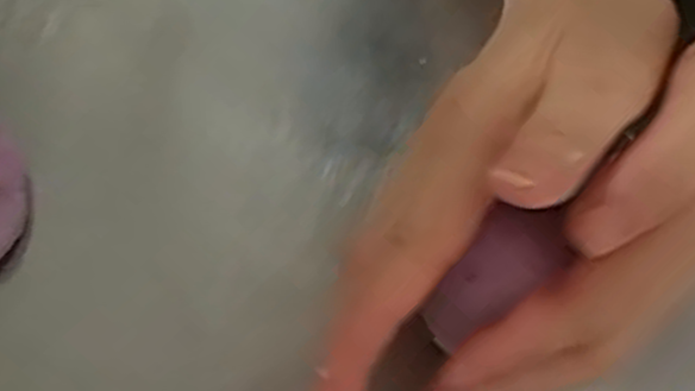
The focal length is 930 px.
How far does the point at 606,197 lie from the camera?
0.242m

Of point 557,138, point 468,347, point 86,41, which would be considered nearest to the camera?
point 557,138

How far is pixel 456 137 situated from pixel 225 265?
15.0cm

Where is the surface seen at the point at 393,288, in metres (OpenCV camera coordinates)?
(0.012, 0.025, 0.254)

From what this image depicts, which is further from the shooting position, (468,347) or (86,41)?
(86,41)

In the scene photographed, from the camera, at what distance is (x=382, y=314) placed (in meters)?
0.254

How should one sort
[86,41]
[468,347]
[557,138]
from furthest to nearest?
1. [86,41]
2. [468,347]
3. [557,138]

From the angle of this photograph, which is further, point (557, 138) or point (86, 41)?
point (86, 41)

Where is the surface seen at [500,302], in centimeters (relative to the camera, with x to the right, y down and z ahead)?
(4.4, 3.1, 26.9)

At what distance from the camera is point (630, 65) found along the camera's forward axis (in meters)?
0.245

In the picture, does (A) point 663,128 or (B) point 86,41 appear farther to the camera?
(B) point 86,41

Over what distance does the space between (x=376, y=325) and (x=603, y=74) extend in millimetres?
88

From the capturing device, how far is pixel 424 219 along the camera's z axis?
25.5 centimetres

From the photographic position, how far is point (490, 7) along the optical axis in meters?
0.380

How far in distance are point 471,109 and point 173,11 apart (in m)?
0.162

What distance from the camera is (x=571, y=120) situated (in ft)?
0.767

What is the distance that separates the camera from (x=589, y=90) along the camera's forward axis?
0.238 metres

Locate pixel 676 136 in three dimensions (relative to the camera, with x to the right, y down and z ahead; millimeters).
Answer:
(85, -15, 247)

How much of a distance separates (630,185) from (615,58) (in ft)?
0.108

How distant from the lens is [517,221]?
0.266 meters

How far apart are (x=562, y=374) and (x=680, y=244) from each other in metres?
0.047

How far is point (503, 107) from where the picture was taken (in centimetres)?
24.9
